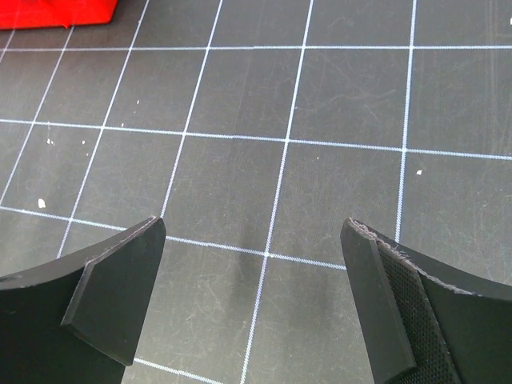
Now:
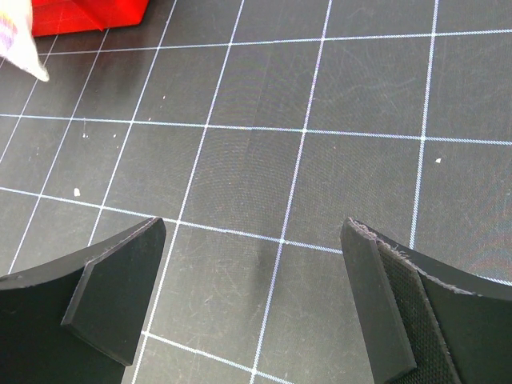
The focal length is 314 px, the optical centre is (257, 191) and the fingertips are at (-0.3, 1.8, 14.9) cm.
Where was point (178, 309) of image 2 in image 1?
[158, 328]
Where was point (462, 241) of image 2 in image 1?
[443, 251]
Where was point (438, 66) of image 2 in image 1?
[416, 78]
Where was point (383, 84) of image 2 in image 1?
[365, 95]
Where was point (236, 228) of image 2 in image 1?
[218, 241]
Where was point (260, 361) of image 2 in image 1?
[247, 379]
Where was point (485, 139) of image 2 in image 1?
[462, 152]
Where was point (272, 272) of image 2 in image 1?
[257, 286]
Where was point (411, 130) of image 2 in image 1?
[393, 141]
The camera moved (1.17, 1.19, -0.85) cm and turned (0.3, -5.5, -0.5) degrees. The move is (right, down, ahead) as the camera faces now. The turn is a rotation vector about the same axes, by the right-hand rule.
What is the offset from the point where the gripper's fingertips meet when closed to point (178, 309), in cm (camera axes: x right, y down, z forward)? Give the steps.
Match in image 1: (158, 328)
Lens distortion: small
With the camera's turn undone = (158, 328) rotated by (-0.3, 5.5, 0.5) degrees = (189, 326)
Disparity in y = 326 - 309 = 17 px
Pixels from centre = 326 - 191 = 135 px
Depth = (focal length * move down - pixels from centre * move ahead) / disparity = (314 * 1.19 - 135 * (-0.85)) / 17 = (373.66 - (-114.75)) / 17 = 488.41 / 17 = 28.7 cm
Right of the camera = (x - centre x) * depth / focal length = (178 - 257) * 28.7 / 314 = -7.2 cm
Down from the camera = (y - centre y) * depth / focal length = (309 - 191) * 28.7 / 314 = 10.8 cm
Offset = (right, down, depth) - fingertips = (-7.2, 10.8, 28.7) - (-0.3, 1.8, 14.9) = (-6.9, 9.0, 13.8) cm
Between the fingers? no
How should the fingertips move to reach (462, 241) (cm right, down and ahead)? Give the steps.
Match in image 1: (443, 251)
Lens distortion: small
With the camera's turn undone = (443, 251) rotated by (-0.3, 5.5, 0.5) degrees = (486, 259)
Disparity in x = 486 - 462 = 24 px
Pixels from centre = 486 - 257 = 229 px
Depth = (focal length * move right - pixels from centre * move ahead) / disparity = (314 * 1.17 - 229 * (-0.85)) / 24 = (367.38 - (-194.65)) / 24 = 562.03 / 24 = 23.4 cm
Right of the camera: about 15.5 cm
Down from the camera: about 3.7 cm
Offset = (right, down, depth) - fingertips = (15.5, 3.7, 23.4) - (-0.3, 1.8, 14.9) = (15.8, 1.9, 8.5) cm
Between the fingers? no
